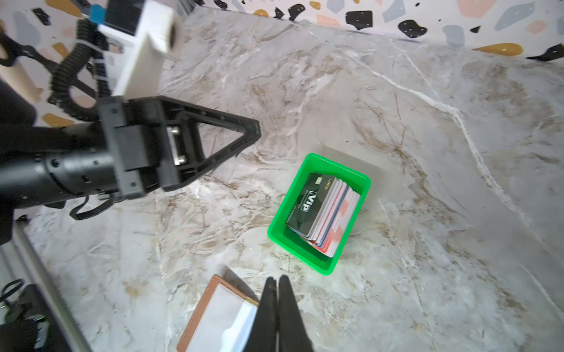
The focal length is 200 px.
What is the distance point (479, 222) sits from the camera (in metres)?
0.247

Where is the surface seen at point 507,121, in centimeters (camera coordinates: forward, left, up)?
(27.7, -32.3, 7.0)

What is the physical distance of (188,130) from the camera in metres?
0.160

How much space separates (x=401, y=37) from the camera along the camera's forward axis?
1.279ft

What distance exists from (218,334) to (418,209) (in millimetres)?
325

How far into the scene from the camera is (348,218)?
256 mm

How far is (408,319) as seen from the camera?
0.769 ft

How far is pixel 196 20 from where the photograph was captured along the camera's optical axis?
56.8 cm

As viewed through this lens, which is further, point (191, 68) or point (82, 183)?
point (191, 68)

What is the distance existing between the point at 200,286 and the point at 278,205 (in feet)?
0.561

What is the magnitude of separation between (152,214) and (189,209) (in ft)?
0.269

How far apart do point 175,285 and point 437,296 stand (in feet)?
1.210

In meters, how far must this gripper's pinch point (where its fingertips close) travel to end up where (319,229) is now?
0.173

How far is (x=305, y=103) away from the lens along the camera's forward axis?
375 millimetres

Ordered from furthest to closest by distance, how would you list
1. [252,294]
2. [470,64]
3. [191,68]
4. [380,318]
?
[191,68], [470,64], [252,294], [380,318]

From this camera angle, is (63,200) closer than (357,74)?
Yes

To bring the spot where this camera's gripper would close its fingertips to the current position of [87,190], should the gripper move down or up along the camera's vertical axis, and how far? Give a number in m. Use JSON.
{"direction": "up", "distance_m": 0.039}

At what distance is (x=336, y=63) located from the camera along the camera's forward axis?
1.272 ft

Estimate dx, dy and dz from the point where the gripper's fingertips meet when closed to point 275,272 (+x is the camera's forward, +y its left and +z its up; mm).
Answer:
(195, 3, -83)

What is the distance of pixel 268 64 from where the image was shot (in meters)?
0.434

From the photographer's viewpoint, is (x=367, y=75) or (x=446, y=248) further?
(x=367, y=75)

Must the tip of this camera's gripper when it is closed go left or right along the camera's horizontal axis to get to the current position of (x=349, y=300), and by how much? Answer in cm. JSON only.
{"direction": "right", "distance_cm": 9.2}

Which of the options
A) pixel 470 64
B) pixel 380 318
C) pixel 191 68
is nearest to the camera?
pixel 380 318

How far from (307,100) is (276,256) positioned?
26.6 centimetres

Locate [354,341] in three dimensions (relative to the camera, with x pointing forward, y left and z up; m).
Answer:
(0.241, -0.093, -0.189)

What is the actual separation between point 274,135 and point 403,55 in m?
0.269

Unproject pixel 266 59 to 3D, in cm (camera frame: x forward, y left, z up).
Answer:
(44.1, 2.6, 23.9)
